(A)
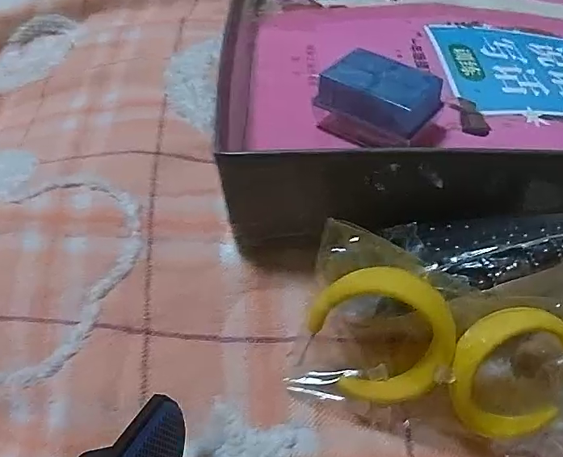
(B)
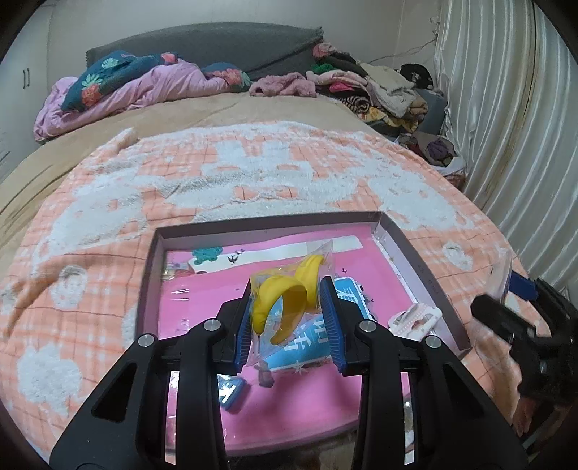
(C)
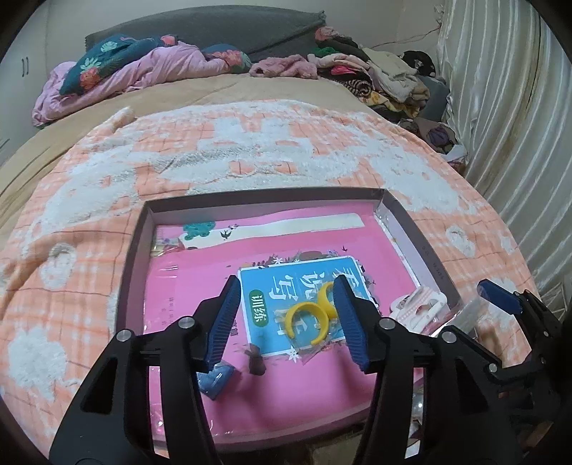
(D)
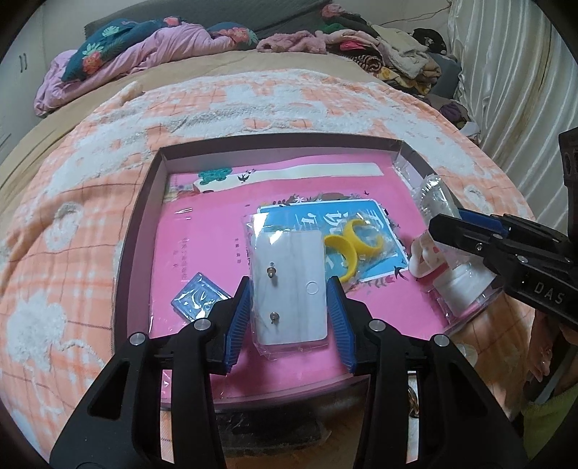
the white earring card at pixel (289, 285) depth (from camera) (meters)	0.11
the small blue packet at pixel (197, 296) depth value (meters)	0.12
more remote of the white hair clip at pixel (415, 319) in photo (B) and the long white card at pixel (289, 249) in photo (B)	long white card
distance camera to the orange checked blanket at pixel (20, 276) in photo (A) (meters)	0.16
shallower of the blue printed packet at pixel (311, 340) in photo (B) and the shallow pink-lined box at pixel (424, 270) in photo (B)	blue printed packet
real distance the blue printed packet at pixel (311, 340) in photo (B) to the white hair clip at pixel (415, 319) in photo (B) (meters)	0.11
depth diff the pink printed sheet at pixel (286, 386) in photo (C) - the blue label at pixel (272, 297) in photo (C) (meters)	-0.05
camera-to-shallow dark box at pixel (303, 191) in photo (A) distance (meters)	0.14
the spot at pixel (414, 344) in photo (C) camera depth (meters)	0.06
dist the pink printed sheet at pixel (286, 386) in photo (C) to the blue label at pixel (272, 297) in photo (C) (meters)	0.08
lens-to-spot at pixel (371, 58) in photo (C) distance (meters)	1.28
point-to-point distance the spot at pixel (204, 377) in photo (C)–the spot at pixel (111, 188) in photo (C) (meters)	0.31
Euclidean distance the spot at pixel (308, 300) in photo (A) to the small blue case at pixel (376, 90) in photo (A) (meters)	0.08
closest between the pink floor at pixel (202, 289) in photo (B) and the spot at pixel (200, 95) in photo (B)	pink floor at pixel (202, 289) in photo (B)
